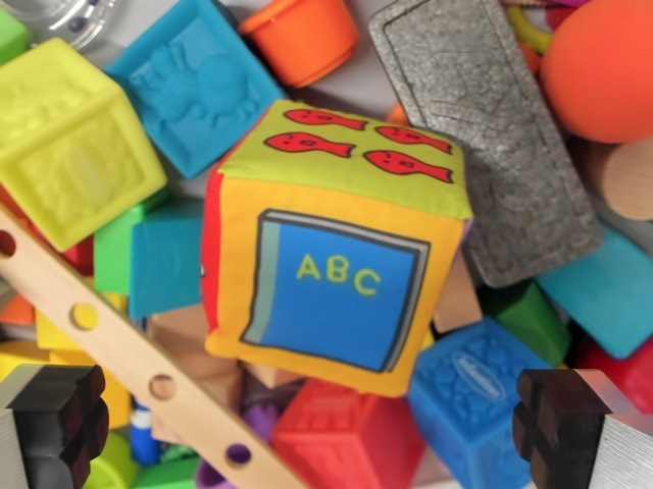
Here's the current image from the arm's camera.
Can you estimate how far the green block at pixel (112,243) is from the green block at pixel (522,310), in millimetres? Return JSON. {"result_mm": 201}
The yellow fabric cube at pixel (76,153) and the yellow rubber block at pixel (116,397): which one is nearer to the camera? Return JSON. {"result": "yellow fabric cube"}
